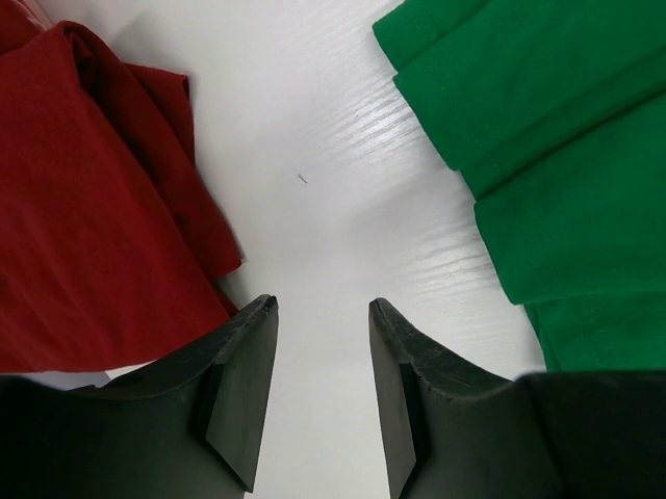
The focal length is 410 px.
Input: Going 4 cm along the direction the fingers point: short of the green cloth near (537, 98) still?
Output: yes
Input: Left/right offset of the green cloth near (537, 98) with respect to the end effector (centimeters)?
Output: right: 8 cm
